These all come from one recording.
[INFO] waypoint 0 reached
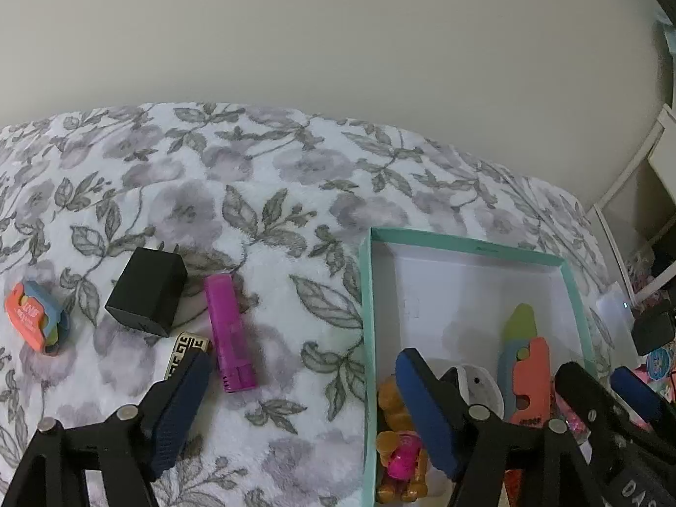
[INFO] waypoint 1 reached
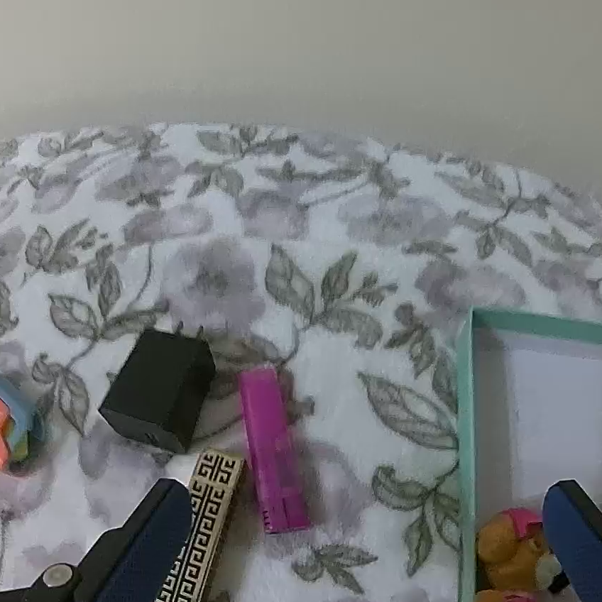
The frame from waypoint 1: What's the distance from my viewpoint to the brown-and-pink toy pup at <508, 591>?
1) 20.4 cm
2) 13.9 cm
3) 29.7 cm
2)
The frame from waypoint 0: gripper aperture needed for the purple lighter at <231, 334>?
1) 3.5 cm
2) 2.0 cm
2)
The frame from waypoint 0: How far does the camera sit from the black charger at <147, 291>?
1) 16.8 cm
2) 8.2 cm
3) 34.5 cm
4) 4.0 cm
1)
